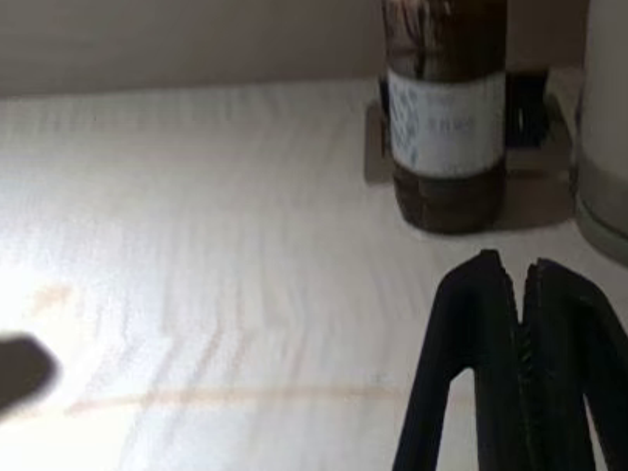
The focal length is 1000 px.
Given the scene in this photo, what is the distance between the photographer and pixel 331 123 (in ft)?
2.39

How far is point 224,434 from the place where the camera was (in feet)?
1.50

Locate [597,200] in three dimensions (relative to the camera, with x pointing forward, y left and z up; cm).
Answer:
(54.3, -15.7, 2.0)

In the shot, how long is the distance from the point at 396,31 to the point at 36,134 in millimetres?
332

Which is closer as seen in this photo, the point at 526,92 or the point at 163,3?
the point at 526,92

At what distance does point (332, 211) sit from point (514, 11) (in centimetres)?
24.9

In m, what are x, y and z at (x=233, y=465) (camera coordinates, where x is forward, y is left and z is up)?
(0.437, 0.034, -0.100)

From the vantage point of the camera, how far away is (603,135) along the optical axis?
525 mm

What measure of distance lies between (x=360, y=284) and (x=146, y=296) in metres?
0.12

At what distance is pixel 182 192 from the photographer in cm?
65.6

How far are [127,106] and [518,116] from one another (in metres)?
0.30

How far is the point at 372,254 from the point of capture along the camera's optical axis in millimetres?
570

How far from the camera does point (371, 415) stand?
0.45m

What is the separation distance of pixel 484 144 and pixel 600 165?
65 mm

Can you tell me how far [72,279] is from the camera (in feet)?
1.90

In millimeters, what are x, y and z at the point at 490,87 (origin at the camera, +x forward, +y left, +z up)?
(539, -96, 79)

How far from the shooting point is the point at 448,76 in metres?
0.53

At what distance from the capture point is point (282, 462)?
0.44 m

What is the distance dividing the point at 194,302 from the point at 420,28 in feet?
0.61

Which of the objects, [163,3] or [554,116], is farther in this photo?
[163,3]
